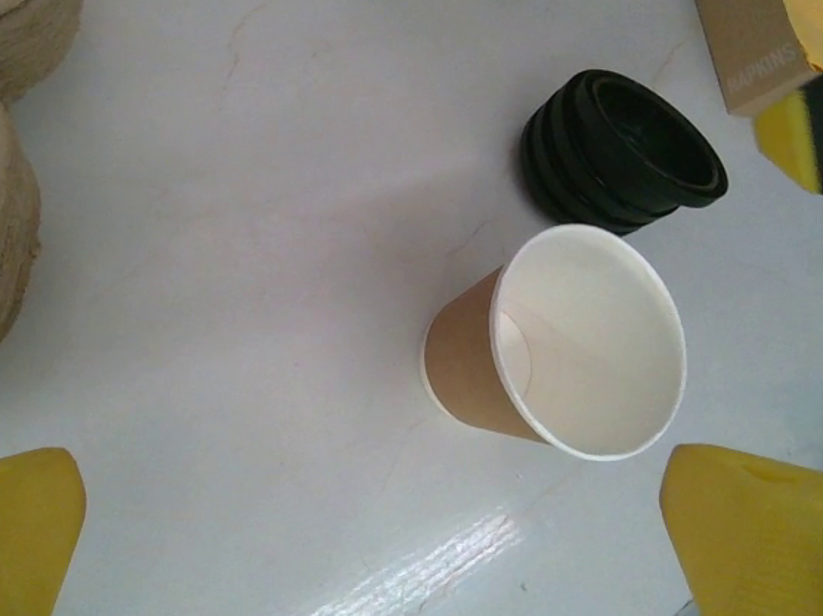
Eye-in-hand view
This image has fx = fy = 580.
(1) Tell me: which way should the gripper move sideways to avoid the tan paper cup, left or right?
A. right B. left
Solution: B.
(2) Moving forward 0.3 m, would the gripper's fingertips stop short of the tan paper cup?
A. No B. Yes
Solution: A.
